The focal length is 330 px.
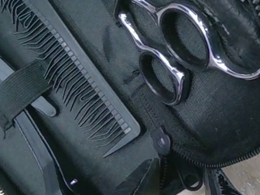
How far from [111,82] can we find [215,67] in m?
0.068

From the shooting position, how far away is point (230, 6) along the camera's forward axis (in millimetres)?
83

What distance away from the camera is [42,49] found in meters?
0.172

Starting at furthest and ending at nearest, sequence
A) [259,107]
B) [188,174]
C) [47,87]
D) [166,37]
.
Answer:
[47,87] → [188,174] → [166,37] → [259,107]

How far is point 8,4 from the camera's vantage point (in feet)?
0.576

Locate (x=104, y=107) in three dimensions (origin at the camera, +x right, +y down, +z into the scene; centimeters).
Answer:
(-1.1, 0.5, 16.1)

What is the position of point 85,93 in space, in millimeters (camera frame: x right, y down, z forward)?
(-20, -2, 163)

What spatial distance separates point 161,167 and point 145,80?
40 millimetres

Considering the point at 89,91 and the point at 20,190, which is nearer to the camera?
the point at 89,91

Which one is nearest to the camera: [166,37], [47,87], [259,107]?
[259,107]

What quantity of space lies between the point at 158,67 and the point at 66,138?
0.214ft

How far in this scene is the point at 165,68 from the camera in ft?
0.423

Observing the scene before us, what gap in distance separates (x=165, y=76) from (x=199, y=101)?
0.77 inches

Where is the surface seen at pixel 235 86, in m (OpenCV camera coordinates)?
(0.034, -0.004, 0.103)

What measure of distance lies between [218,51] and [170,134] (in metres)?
0.054

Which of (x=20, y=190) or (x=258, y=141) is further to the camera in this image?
(x=20, y=190)

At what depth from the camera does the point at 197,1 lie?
0.098 m

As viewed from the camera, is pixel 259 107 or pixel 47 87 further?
pixel 47 87

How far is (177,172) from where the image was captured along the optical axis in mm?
149

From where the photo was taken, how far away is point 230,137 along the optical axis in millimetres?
115

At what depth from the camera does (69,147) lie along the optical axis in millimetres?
174

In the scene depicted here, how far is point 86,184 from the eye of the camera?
16.9 cm

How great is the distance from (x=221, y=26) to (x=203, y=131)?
48 millimetres
